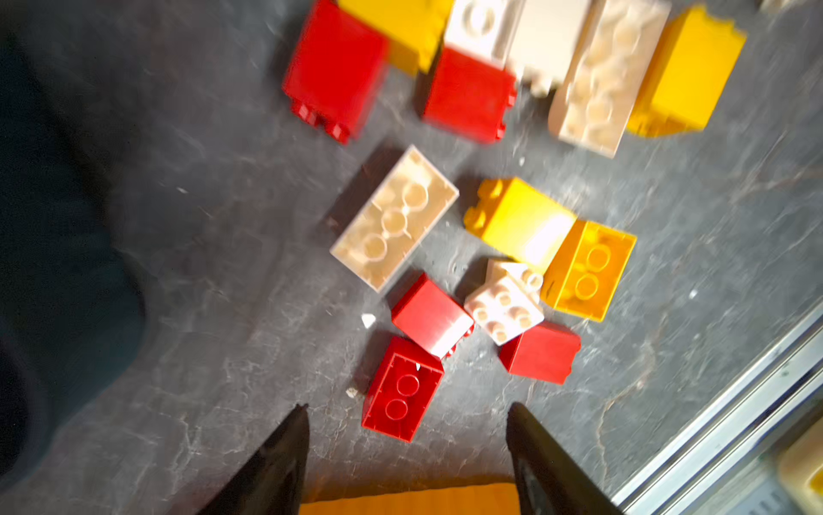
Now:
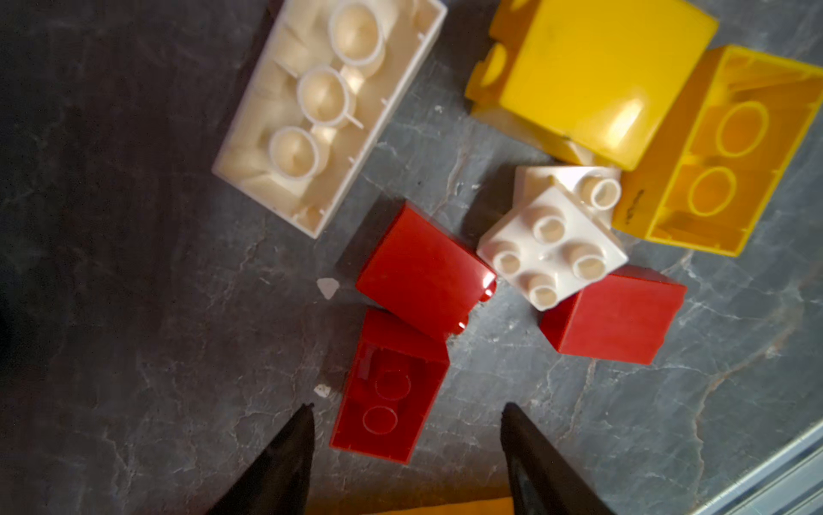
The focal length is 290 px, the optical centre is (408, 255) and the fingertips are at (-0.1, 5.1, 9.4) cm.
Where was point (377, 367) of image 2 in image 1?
[399, 372]
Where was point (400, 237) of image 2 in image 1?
[420, 294]
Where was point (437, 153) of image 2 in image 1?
[444, 247]
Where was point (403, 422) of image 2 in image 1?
[411, 412]
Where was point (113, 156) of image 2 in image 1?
[252, 229]
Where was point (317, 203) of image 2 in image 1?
[381, 272]
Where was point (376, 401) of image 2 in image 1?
[395, 395]
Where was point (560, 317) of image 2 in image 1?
[510, 350]
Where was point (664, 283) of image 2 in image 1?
[567, 333]
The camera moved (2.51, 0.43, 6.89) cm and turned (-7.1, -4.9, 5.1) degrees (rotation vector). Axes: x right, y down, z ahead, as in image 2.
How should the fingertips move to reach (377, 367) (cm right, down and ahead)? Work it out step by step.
Match in image 1: (399, 372)
Lens distortion: small
Corrected for the turn = (399, 372) rotated by (7.1, 4.9, -5.1) degrees = (432, 331)
Parallax in x = 432 − 377 = 55 px
Pixels from centre = 432 − 408 = 24 px
Depth = (focal length × move right − pixels from centre × move ahead) / parallax = (290 × 2.51 − 24 × 6.89) / 55 = (727.9 − 165.36) / 55 = 562.54 / 55 = 10.2 cm
Right of the camera ≈ -1.1 cm
Down from the camera ≈ 3.7 cm
From the fingertips = (right, down, depth) − fingertips = (-1.1, 3.7, 10.2) − (-0.1, 5.1, 9.4) = (-1.0, -1.4, 0.8) cm
Between the fingers? maybe
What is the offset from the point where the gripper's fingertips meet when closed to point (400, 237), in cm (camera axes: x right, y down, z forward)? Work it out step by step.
Match in image 1: (420, 294)
Lens distortion: small
Corrected for the turn = (420, 294) rotated by (7.1, 4.9, -5.1) degrees = (447, 256)
Parallax in x = 447 − 400 = 47 px
Pixels from centre = 447 − 408 = 39 px
Depth = (focal length × move right − pixels from centre × move ahead) / parallax = (290 × 2.51 − 39 × 6.89) / 47 = (727.9 − 268.71) / 47 = 459.19 / 47 = 9.8 cm
Right of the camera = (x − centre x) × depth / focal length = (400 − 408) × 9.8 / 290 = -0.3 cm
Down from the camera = (y − centre y) × depth / focal length = (237 − 255) × 9.8 / 290 = -0.6 cm
From the fingertips = (right, down, depth) − fingertips = (-0.3, -0.6, 9.8) − (-0.1, 5.1, 9.4) = (-0.2, -5.7, 0.4) cm
Between the fingers? no
